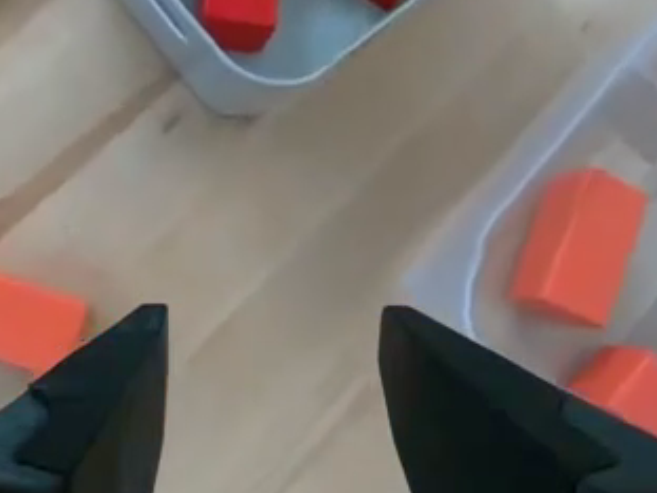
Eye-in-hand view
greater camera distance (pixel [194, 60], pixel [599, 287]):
pixel [599, 287]
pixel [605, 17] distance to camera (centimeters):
35
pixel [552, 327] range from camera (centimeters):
33
